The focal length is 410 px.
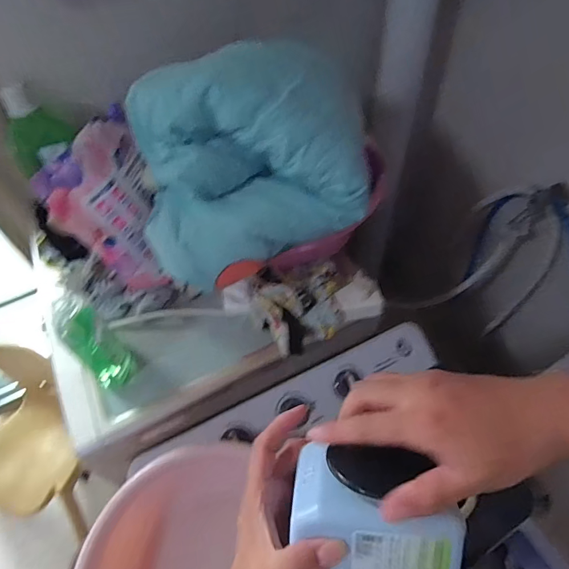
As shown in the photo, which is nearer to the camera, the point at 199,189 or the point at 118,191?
the point at 199,189

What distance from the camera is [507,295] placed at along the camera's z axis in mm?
1086

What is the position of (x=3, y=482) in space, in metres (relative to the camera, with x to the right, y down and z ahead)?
(-0.754, 0.532, 1.090)

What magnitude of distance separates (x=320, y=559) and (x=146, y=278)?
56.9cm

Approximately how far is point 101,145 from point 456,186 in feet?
2.998

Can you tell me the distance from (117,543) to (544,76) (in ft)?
3.715

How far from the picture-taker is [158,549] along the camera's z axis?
23.90 inches

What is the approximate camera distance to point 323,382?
72.9 centimetres

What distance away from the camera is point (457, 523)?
0.241 meters

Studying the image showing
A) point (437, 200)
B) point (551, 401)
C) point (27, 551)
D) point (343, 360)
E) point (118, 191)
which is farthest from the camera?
point (27, 551)

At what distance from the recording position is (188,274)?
0.575 metres

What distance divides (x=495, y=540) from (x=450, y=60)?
992mm

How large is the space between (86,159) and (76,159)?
1.5cm

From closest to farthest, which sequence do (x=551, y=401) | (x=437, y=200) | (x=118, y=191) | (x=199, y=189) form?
1. (x=551, y=401)
2. (x=199, y=189)
3. (x=118, y=191)
4. (x=437, y=200)

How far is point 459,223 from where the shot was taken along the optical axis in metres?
1.168

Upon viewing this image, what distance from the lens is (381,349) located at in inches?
29.91

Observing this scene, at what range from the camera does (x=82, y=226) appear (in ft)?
1.975

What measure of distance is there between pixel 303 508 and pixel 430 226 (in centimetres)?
111.1

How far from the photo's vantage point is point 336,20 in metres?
0.970

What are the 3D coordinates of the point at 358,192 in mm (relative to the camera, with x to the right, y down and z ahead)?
(99, -123, 544)

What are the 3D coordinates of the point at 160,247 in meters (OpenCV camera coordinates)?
(-0.177, -0.052, 0.579)

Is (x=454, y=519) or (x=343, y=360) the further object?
(x=343, y=360)

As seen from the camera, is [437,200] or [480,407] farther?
[437,200]
